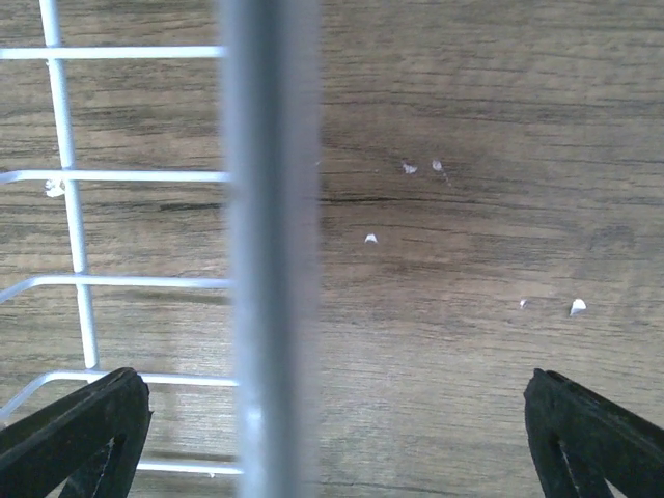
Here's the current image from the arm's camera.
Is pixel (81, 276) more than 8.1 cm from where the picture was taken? yes
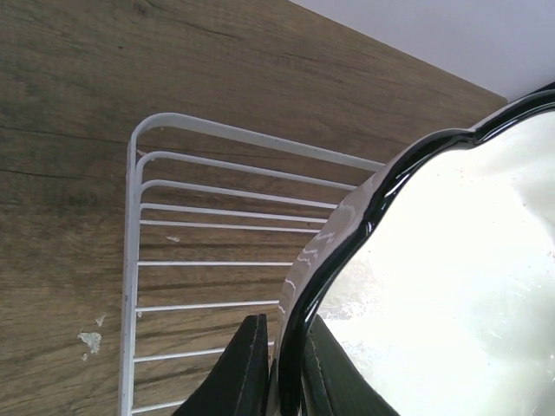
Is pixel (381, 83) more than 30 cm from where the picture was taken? yes
